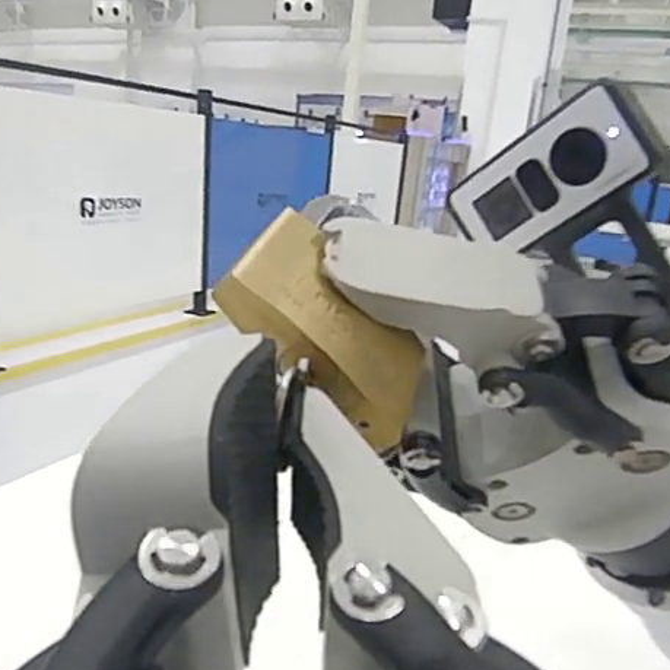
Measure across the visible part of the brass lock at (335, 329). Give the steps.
Real size: about 4.4 cm
Opposite edges: (247, 251), (414, 399)
Size in the image = sqrt((414 - 247)^2 + (399 - 251)^2) = 223 px
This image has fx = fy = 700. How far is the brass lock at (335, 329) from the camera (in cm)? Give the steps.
Distance = focal length * real size / size in the image = 700 * 4.4 / 223 = 13.8 cm
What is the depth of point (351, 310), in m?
0.137
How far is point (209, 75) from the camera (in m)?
6.585
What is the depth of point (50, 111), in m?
2.721
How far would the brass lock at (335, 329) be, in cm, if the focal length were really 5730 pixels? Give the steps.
Distance = focal length * real size / size in the image = 5730 * 4.4 / 223 = 113.1 cm
